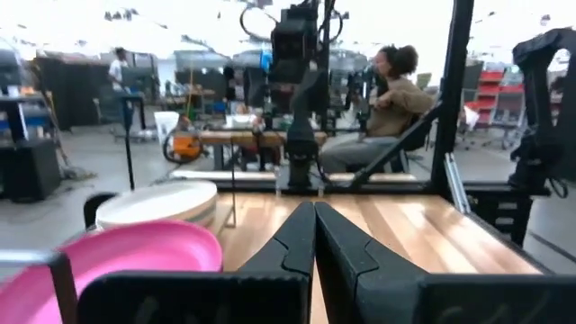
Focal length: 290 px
Looking at this photo, what's the depth of point [372, 138]? No need to be exact.
Roughly 7 ft from the viewpoint.
Quick one: depth of point [42, 175]? No need to be exact.
Roughly 10 ft.
Please tell me the depth of point [164, 123] as seen from the camera. No need to be exact.
Somewhere near 15 ft.
Is it more than 29 ft from the camera to point [155, 58]?
No
I want to know how far point [164, 123] is from point [36, 202]. No need to be exact.
Estimated: 7 ft.
Tell me how much more distant point [36, 202] is than point [518, 208]. No need to be exact.
Roughly 7 ft farther from the camera.
